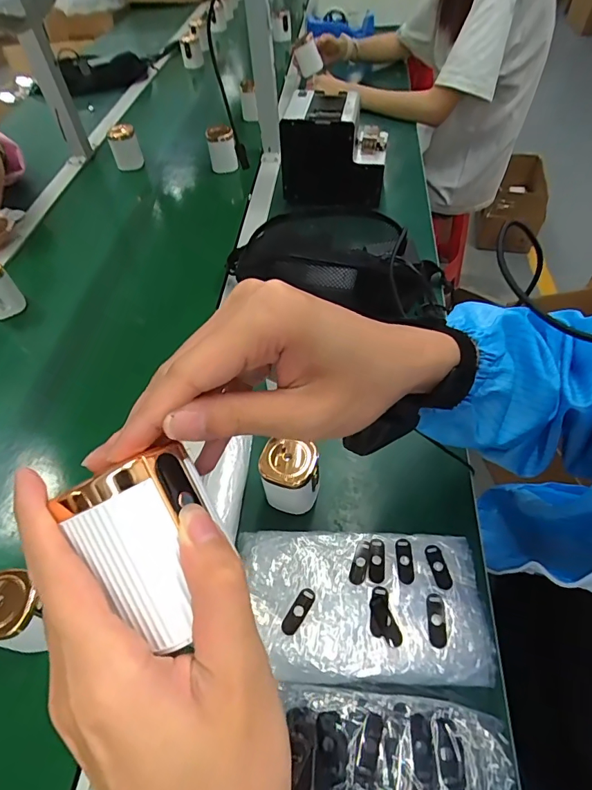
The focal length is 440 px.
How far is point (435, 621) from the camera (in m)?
0.371
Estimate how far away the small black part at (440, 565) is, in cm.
40.5
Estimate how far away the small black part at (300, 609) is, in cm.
38.6
